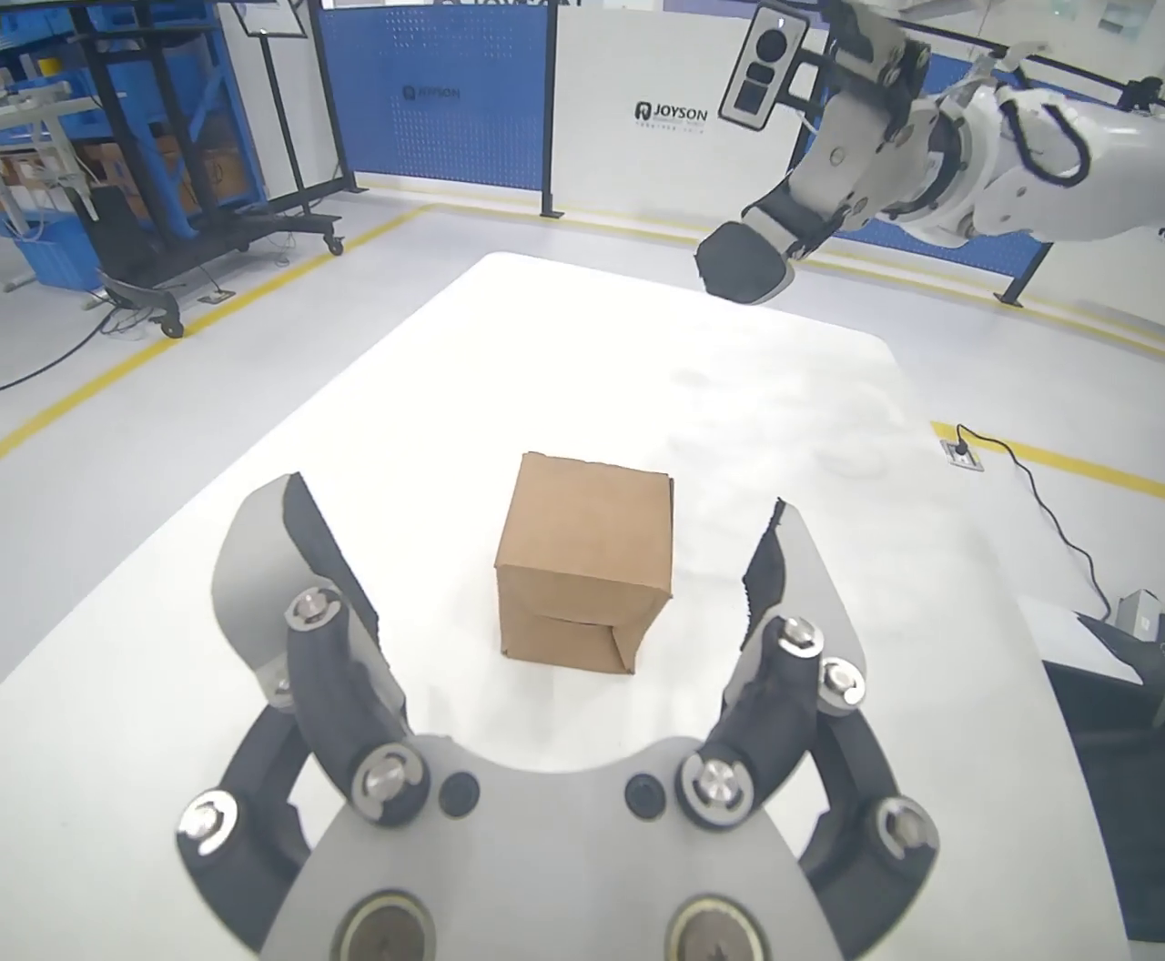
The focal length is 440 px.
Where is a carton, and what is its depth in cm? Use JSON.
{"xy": [589, 573], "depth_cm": 18.6}
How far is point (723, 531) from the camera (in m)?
0.324
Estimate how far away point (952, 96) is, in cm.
23.2
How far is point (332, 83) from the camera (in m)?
2.686
